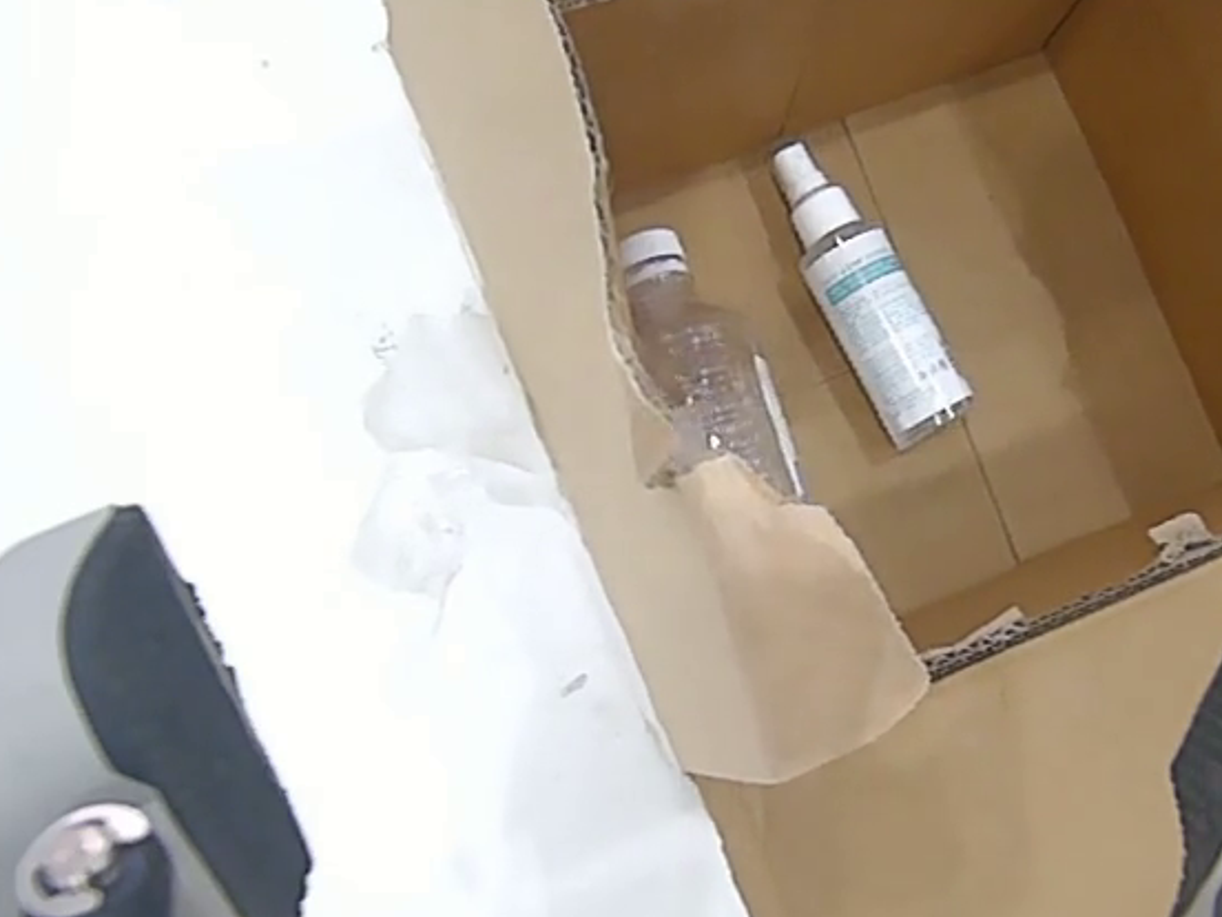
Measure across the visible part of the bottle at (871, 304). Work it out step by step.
Physical size ≈ 14.3 cm
Edges: (785, 144), (938, 429)
Size in the image = √((938 − 785)² + (429 − 144)²) = 323 px
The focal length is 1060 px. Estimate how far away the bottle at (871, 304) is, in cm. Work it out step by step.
Distance from the camera = focal length × physical size / size in the image = 1060 × 14.3 / 323 = 46.9 cm
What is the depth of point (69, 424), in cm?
43.7
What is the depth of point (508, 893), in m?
0.444
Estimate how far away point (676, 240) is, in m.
0.437
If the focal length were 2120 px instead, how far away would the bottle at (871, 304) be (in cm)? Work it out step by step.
Distance from the camera = focal length × physical size / size in the image = 2120 × 14.3 / 323 = 93.9 cm
